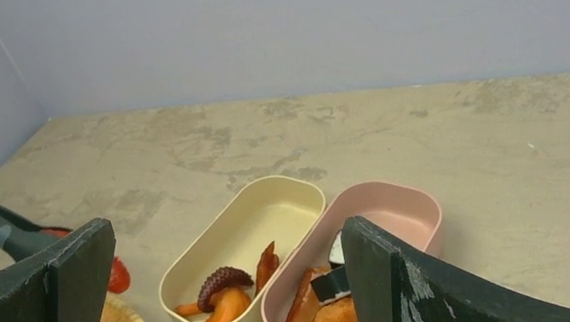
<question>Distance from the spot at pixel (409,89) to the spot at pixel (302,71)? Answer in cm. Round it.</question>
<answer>Somewhere around 16 cm.</answer>
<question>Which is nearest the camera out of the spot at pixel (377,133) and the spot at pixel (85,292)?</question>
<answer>The spot at pixel (85,292) is nearer.</answer>
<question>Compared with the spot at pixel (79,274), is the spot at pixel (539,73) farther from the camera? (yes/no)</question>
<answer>yes</answer>
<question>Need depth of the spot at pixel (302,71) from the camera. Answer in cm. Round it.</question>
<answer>The depth is 70 cm.</answer>
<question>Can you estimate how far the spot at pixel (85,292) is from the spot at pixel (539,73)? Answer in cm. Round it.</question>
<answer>Estimated: 64 cm.</answer>
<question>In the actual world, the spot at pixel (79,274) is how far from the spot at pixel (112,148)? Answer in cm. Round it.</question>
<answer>It's about 68 cm.</answer>
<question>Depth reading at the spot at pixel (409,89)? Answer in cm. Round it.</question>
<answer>I'd estimate 66 cm.</answer>
